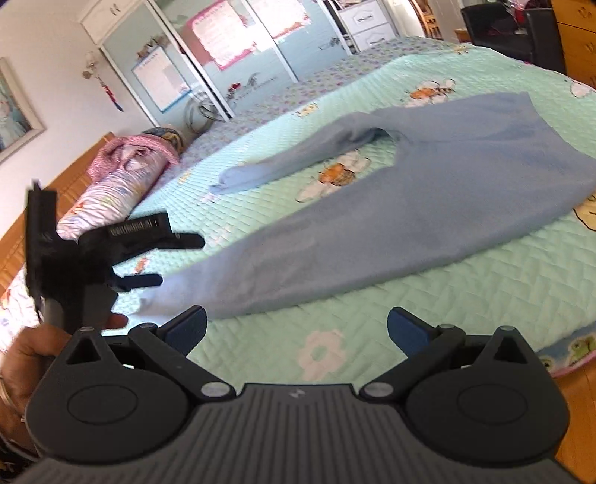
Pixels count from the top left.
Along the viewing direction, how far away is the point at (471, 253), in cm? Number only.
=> 23.1
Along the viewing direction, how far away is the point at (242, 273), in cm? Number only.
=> 39.2
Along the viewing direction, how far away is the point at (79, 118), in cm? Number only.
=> 155.4
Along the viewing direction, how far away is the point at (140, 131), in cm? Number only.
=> 221.7
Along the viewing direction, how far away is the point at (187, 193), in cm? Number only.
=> 89.2
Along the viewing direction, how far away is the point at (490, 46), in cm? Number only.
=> 99.0
